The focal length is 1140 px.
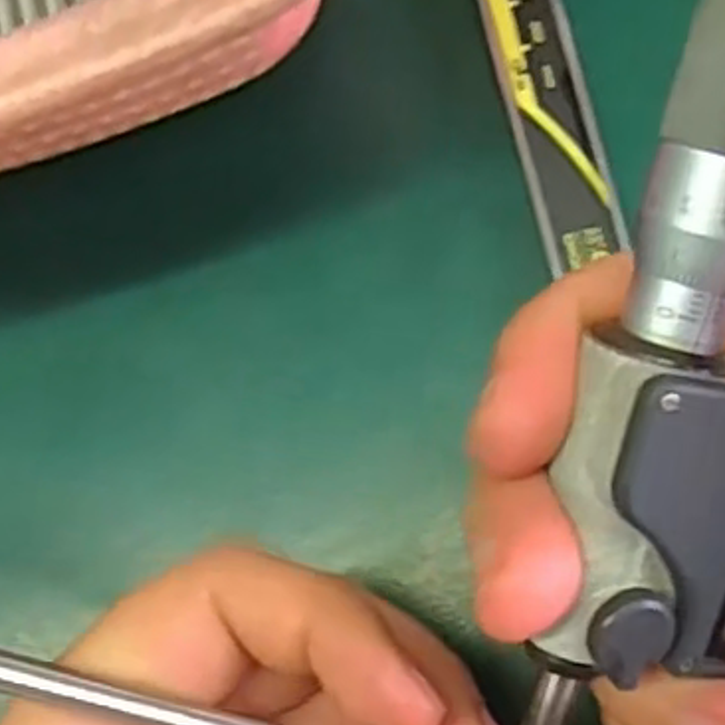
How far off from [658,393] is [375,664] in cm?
6.3

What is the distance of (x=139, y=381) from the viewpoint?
0.828ft

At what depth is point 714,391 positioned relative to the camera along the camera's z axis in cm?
13.6

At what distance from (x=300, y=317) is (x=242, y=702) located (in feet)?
0.283

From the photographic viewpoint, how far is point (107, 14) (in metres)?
0.184

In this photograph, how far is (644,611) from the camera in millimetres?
144

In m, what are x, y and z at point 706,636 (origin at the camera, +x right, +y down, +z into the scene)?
(0.046, 0.037, 0.147)

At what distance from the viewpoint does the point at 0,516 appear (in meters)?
0.255

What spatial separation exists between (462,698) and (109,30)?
11.5cm

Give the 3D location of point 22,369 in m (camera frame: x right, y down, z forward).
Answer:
(-0.072, 0.003, 0.259)

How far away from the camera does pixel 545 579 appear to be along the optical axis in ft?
0.475

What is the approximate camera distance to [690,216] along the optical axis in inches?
5.42

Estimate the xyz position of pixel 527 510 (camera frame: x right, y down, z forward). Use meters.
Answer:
(0.022, 0.020, 0.147)

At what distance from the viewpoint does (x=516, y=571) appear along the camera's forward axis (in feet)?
0.472

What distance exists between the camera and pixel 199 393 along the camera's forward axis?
248 millimetres
